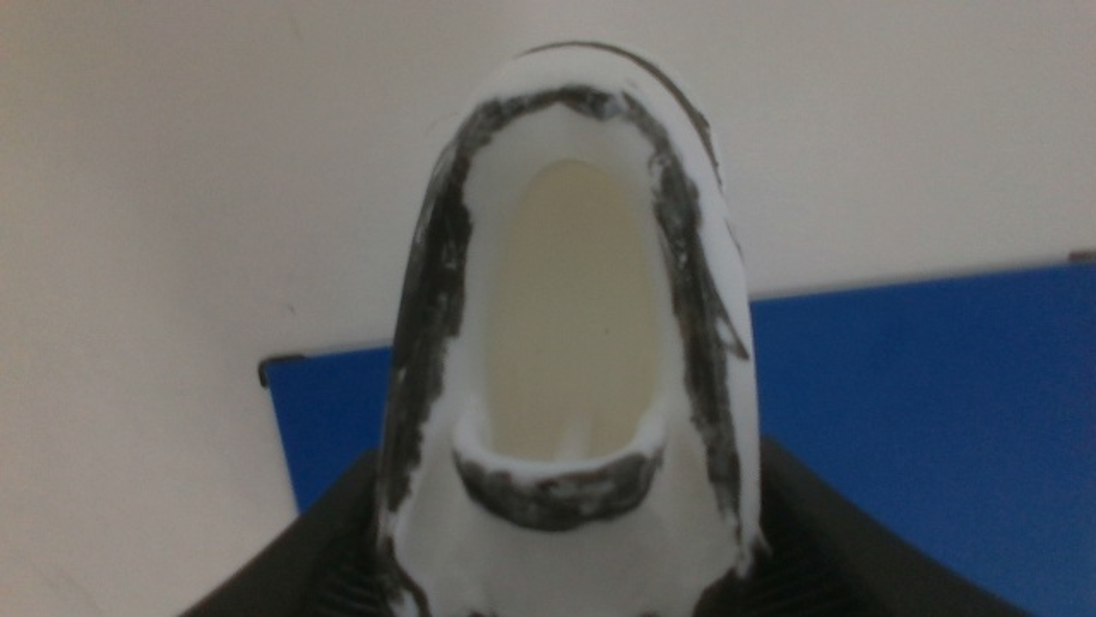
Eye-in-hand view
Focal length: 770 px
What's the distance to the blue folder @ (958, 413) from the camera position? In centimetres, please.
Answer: 18.0 centimetres
